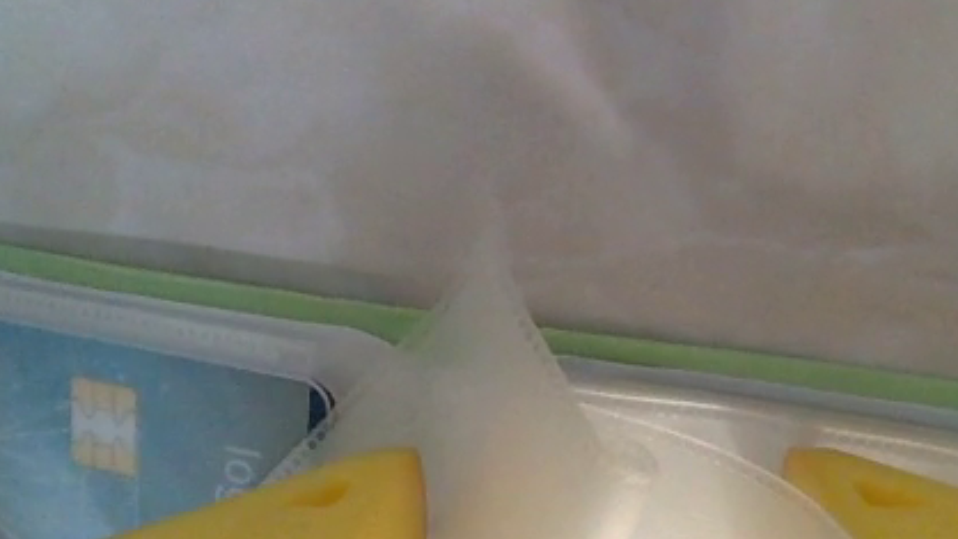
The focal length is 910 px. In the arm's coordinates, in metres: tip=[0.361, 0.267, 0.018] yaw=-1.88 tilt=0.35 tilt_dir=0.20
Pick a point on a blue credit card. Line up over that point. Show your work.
Blue credit card: at (53, 441)
Spot straight below the gripper: (611, 480)
Error right in the picture ~ -0.069 m
Error up in the picture ~ -0.001 m
Picture right, in the arm's axes = (cos(yaw), sin(yaw)) = (cos(-1.88), sin(-1.88)) = (-0.304, -0.953)
Picture up, in the arm's axes = (-sin(yaw), cos(yaw)) = (0.953, -0.304)
Move = error right * picture right + error up * picture up = -0.069 * (-0.304, -0.953) + (-0.001) * (0.953, -0.304) = (0.020, 0.066) m
New position = tip + move = (0.361, 0.267) + (0.020, 0.066) = (0.381, 0.333) m
Distance to move = sqrt(0.020**2 + 0.066**2) = 0.069 m
Lined up already (within 0.02 m)? 0.069 >= 0.02, so no
